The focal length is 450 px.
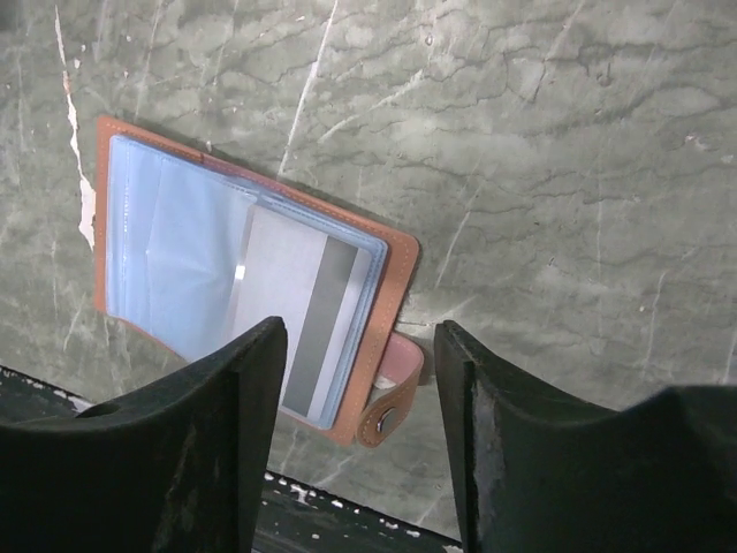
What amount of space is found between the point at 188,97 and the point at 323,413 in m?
0.15

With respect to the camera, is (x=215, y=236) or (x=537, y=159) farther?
(x=215, y=236)

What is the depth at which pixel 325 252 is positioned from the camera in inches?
7.05

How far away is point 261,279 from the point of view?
0.19 metres

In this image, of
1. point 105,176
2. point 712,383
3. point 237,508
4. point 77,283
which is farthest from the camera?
point 77,283

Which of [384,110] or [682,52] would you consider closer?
[682,52]

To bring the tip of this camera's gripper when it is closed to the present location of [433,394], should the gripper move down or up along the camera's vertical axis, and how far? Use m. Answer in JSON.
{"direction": "down", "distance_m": 0.033}

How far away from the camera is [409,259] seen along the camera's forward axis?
171 mm

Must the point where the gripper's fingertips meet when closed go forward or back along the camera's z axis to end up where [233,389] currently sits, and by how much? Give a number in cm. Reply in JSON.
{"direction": "back", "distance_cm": 5.3}

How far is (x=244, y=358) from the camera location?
10.8 cm

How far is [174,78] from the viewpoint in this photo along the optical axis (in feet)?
0.63

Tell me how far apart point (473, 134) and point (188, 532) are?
5.30 inches

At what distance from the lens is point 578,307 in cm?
15.5

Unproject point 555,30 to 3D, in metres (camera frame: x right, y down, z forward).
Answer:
(0.054, -0.073, 0.135)

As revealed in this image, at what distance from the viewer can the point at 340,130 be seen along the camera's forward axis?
0.17 meters

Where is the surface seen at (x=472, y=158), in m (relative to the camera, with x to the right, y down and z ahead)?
(0.033, -0.039, 0.154)

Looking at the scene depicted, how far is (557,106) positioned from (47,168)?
9.85 inches

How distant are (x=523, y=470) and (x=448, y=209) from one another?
0.371 feet

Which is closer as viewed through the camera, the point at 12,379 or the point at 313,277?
the point at 313,277

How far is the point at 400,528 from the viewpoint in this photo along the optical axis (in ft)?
0.70

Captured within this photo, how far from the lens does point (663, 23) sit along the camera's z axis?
0.409ft

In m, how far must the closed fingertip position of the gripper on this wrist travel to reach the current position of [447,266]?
0.04

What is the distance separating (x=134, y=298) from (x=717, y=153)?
24.3 centimetres

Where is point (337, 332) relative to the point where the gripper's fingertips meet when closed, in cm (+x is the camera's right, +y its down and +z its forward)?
(-1.3, 0.7, 3.7)

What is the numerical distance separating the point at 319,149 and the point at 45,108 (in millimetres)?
157

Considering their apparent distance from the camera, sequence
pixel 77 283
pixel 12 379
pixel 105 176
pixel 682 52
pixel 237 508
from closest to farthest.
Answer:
pixel 237 508
pixel 682 52
pixel 105 176
pixel 77 283
pixel 12 379

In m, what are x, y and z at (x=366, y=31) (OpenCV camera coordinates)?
(-0.004, -0.083, 0.156)
